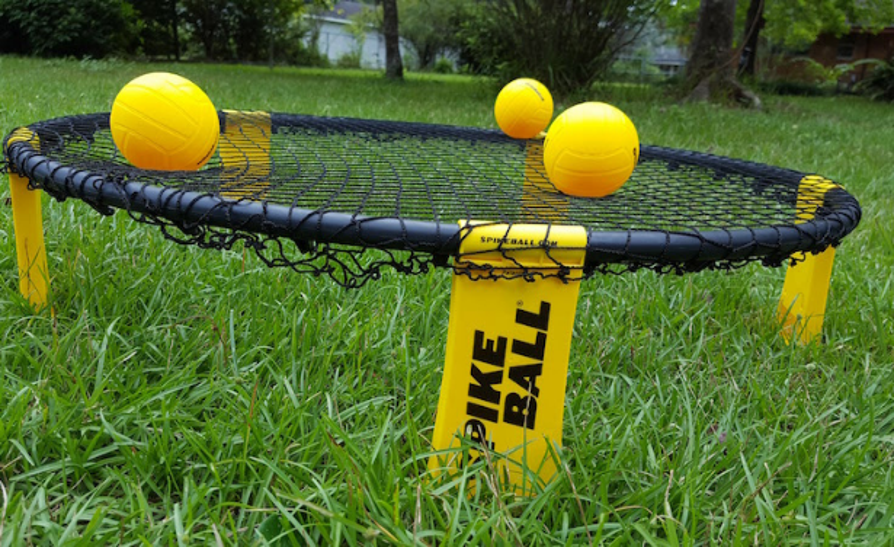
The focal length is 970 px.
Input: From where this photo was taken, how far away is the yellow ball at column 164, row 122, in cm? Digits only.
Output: 84.7
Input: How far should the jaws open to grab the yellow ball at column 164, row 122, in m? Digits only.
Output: 0.096
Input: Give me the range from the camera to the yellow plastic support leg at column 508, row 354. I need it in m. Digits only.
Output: 0.695
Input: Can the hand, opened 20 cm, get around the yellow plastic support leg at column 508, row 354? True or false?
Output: true
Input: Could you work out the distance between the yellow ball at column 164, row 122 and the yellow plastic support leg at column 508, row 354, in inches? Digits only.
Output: 14.8
